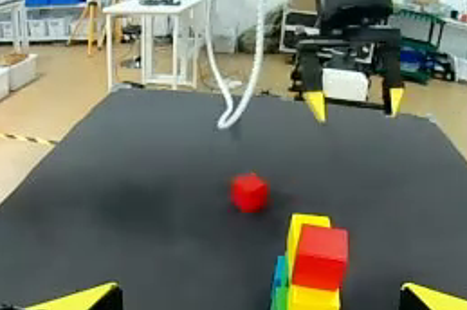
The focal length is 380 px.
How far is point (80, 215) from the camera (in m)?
0.392
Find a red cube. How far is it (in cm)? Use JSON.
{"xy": [321, 251], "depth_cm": 22.2}
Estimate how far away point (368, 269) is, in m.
0.371
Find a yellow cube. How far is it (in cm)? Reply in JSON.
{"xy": [312, 309], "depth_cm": 22.6}
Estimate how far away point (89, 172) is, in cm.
47.1
